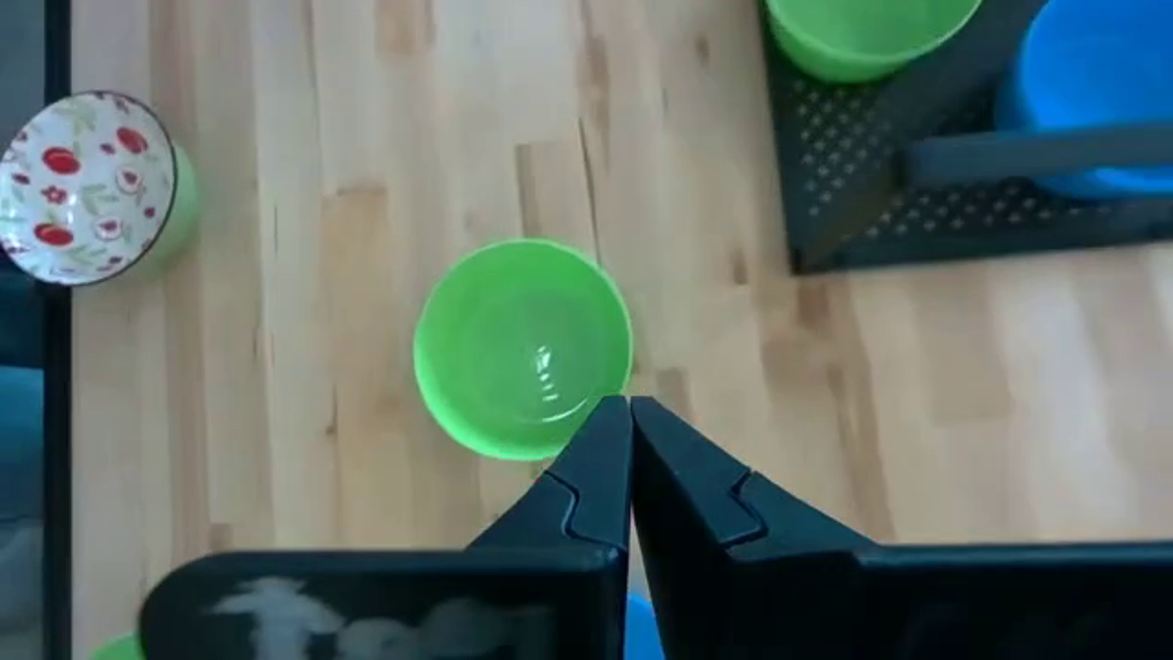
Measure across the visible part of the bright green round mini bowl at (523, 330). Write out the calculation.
Physical size ≈ 12.0 cm
Opposite edges: (438, 423), (600, 269)
Apparent size = √((600 − 438)² + (423 − 269)²) = 224 px
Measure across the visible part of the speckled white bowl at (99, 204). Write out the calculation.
Physical size ≈ 12.0 cm
Opposite edges: (98, 92), (98, 281)
Apparent size = 281 − 92 = 189 px
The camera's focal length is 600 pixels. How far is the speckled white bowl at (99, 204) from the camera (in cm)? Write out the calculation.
Distance = focal length × physical size ÷ apparent size = 600 × 12.0 ÷ 189 = 38.1 cm
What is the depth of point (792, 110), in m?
0.36
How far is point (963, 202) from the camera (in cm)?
34.3
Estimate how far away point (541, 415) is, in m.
0.36
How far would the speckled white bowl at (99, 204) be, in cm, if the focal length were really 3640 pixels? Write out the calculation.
Distance = focal length × physical size ÷ apparent size = 3640 × 12.0 ÷ 189 = 231.1 cm
